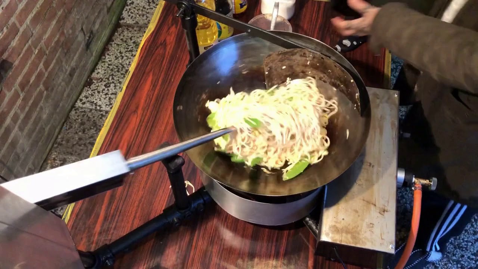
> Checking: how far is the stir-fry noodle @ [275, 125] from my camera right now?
Roughly 0.95 metres.
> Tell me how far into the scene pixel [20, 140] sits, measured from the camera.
Roughly 1.55 metres.
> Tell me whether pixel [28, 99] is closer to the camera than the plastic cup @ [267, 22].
No.
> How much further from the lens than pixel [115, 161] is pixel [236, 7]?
Roughly 0.64 metres.
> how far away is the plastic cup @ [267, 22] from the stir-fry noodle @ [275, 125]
Roughly 0.38 metres.
